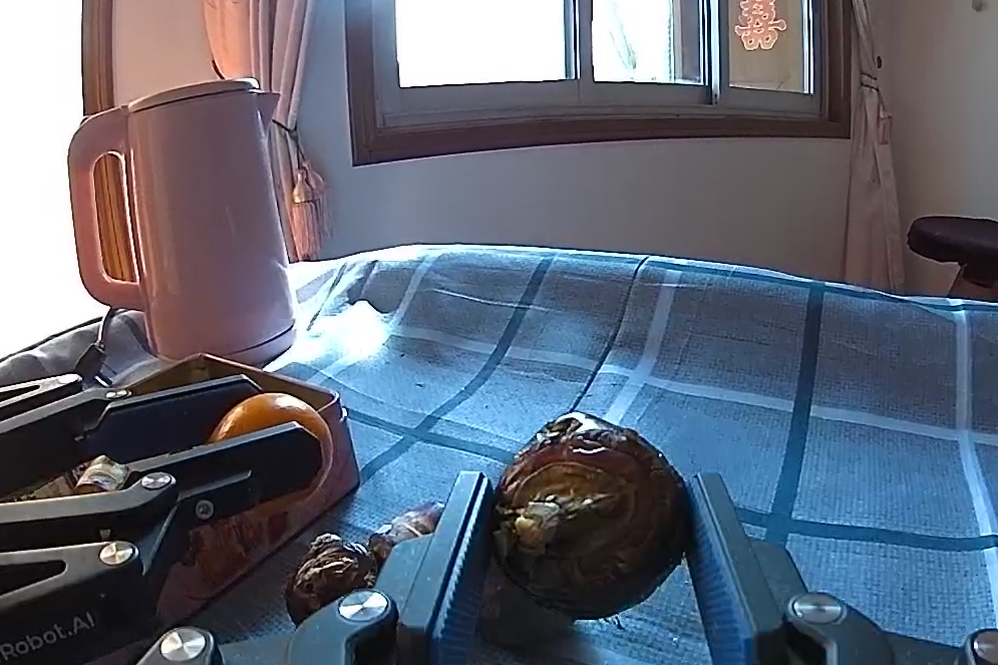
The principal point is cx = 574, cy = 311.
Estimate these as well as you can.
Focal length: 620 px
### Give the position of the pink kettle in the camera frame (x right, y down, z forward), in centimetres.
(-29.0, -3.2, 41.7)

